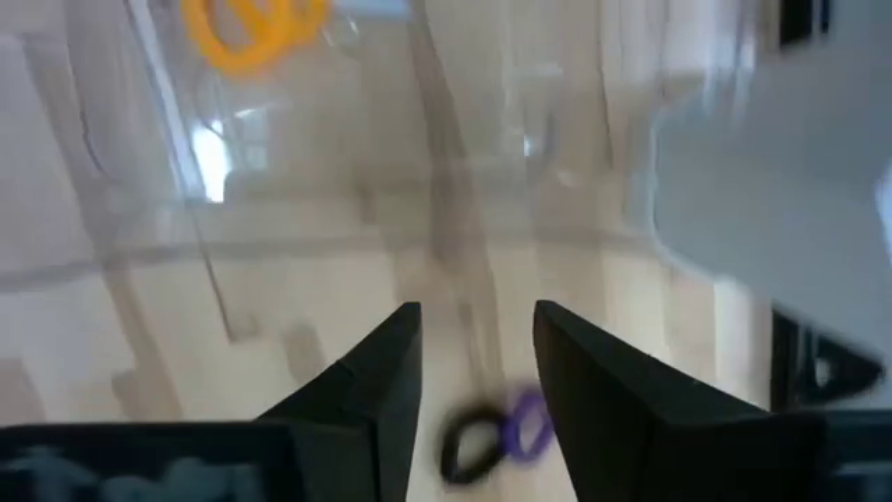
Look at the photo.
* **the orange spring keychain at pixel (286, 28) horizontal side vs hand:** left
* **the purple keychain at pixel (531, 403) horizontal side vs hand:** right
* **axial distance tip to the purple keychain at pixel (531, 403):** 14.1 centimetres
* **axial distance tip to the orange spring keychain at pixel (286, 28):** 13.5 centimetres
